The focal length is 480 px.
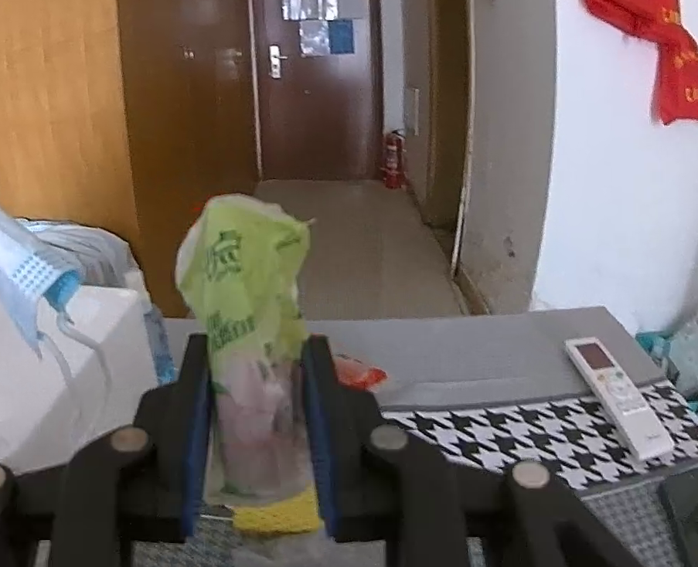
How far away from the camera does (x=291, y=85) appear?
11.565ft

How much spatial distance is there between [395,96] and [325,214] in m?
1.256

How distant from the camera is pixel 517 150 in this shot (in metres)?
1.494

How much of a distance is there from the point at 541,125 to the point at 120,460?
1453 millimetres

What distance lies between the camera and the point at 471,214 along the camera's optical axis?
207.4cm

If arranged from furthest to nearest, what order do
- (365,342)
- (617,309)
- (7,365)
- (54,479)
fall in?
(617,309)
(365,342)
(7,365)
(54,479)

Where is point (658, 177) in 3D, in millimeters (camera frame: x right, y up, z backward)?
(1026, 296, -1275)

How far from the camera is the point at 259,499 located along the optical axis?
0.342 ft

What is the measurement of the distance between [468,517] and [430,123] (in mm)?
2831

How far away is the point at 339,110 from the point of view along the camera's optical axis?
143.32 inches

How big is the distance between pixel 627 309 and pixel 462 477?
1.724m

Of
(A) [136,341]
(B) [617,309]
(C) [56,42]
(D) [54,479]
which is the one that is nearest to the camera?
(D) [54,479]

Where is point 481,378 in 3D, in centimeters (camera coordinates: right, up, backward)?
(14.2, -10.1, -48.1)

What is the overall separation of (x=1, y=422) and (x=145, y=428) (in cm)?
16.0

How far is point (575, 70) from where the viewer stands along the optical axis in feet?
3.710

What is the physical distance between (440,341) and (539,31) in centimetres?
112.7

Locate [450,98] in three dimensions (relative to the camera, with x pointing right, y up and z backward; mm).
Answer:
(619, 1040, -2559)

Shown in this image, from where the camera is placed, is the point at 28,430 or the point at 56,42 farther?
the point at 56,42

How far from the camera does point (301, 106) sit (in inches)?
141.99

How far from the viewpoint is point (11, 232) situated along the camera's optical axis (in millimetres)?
120

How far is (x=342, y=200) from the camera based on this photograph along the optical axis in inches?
134.95

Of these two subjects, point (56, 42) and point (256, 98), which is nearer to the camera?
point (56, 42)

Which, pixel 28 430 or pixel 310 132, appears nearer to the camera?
pixel 28 430
